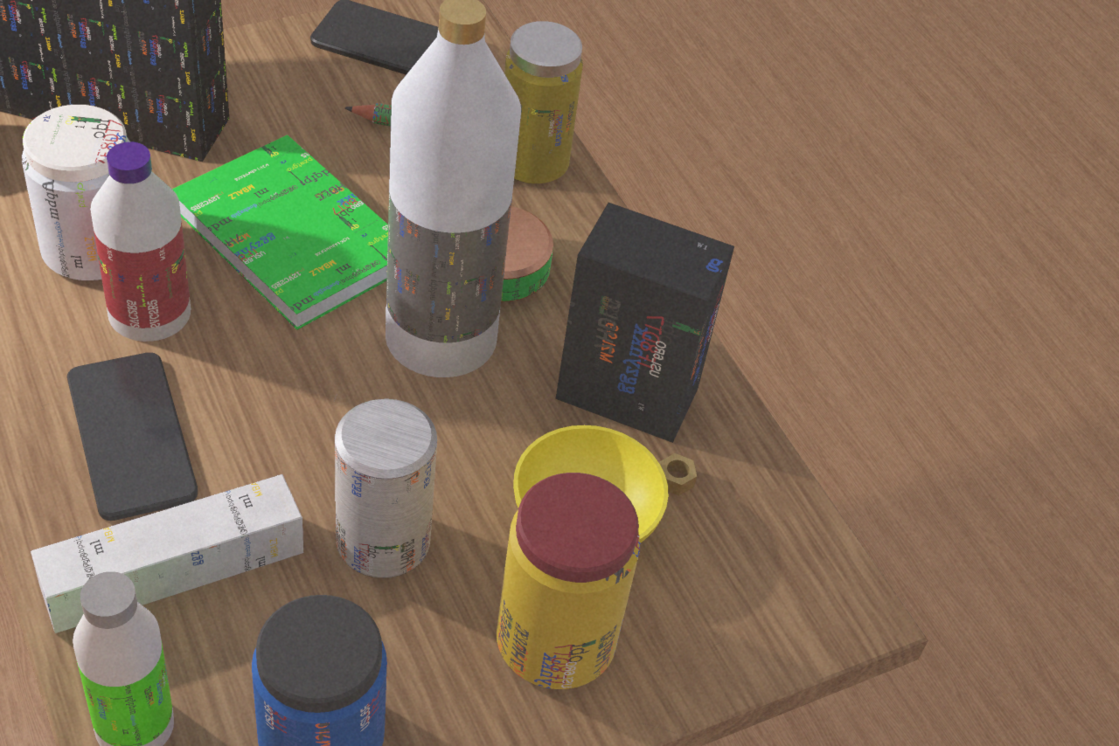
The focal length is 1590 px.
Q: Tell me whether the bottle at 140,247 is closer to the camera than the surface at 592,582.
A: No.
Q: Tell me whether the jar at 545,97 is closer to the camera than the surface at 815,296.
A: Yes.
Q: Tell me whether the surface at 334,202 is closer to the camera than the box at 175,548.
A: No.
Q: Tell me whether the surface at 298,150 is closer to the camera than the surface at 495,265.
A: No.
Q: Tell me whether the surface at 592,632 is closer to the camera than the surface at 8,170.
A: Yes.
